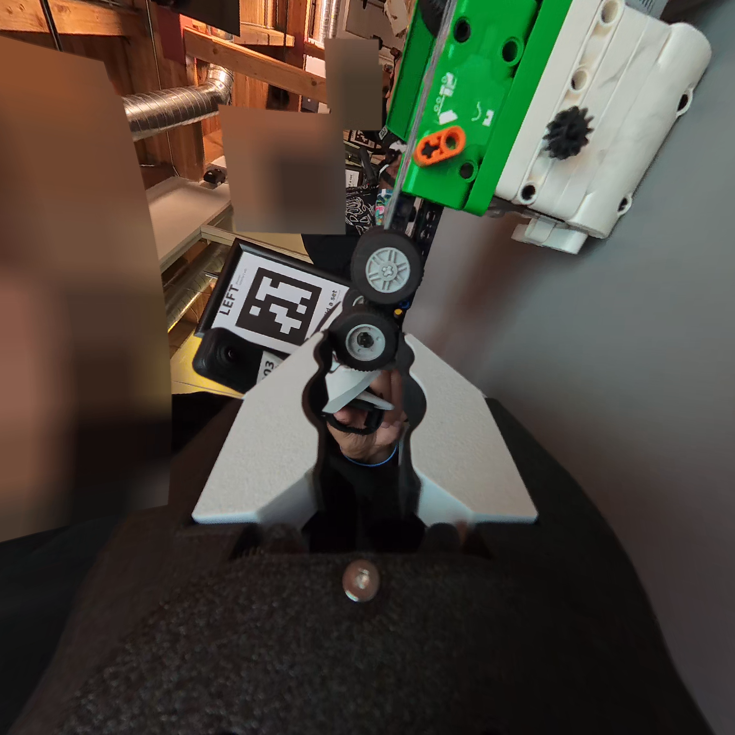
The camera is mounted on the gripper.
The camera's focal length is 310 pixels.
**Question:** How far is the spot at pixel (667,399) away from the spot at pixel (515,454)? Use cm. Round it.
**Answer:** Around 6cm

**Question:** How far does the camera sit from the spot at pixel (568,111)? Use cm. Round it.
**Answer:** Around 10cm

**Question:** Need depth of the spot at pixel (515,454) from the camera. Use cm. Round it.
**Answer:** Around 8cm

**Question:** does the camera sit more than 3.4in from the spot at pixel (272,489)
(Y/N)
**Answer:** N

